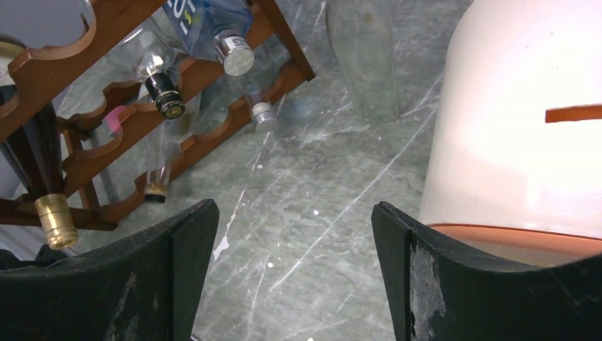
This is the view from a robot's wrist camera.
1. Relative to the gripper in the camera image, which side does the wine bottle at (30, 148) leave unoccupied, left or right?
right
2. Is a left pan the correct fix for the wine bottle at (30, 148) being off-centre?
yes
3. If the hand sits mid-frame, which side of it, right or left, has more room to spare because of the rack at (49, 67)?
right
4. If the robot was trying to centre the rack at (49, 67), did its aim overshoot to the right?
yes
